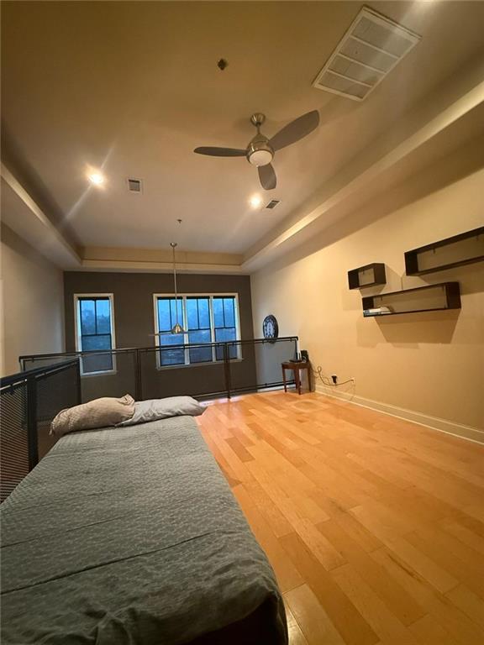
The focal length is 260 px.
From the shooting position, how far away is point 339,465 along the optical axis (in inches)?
85.8

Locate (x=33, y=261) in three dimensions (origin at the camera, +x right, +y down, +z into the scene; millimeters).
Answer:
(-3309, -965, 4141)

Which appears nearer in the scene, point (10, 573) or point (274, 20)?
point (10, 573)

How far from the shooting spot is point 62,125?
2.39m

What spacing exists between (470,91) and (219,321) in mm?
5913

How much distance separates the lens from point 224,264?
6.61m

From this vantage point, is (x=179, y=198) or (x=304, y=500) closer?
(x=304, y=500)

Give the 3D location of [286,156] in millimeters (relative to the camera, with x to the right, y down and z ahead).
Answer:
(522, -1925, 3031)

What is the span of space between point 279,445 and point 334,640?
165 cm

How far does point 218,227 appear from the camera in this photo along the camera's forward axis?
4945 mm

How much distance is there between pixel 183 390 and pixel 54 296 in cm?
336

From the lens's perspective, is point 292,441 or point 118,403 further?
point 292,441

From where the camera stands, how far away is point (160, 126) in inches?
97.4

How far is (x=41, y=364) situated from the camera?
4066 millimetres

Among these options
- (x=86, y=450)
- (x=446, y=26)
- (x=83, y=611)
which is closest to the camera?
(x=83, y=611)

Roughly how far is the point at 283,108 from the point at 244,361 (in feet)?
18.6

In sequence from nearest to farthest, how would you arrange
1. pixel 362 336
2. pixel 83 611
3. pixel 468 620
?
1. pixel 83 611
2. pixel 468 620
3. pixel 362 336

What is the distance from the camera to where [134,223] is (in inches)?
179

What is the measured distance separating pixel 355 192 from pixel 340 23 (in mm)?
1707

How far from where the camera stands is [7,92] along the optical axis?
2.04 m

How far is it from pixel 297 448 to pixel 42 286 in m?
4.77

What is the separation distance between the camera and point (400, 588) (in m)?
1.16

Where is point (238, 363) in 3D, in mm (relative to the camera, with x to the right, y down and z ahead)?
(-103, 1107, 7098)
